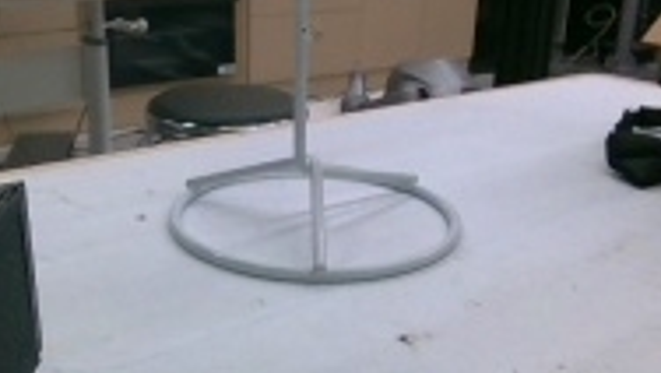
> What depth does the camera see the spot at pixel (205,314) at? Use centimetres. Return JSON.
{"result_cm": 28.0}
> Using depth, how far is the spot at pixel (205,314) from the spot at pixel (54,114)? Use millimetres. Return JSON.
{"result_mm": 2530}
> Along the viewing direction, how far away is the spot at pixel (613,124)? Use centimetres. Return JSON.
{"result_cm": 56.0}
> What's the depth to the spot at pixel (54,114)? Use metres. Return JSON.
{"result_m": 2.617}
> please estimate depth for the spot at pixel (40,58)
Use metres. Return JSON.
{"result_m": 1.971}
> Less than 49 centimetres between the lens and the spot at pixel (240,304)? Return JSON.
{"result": true}
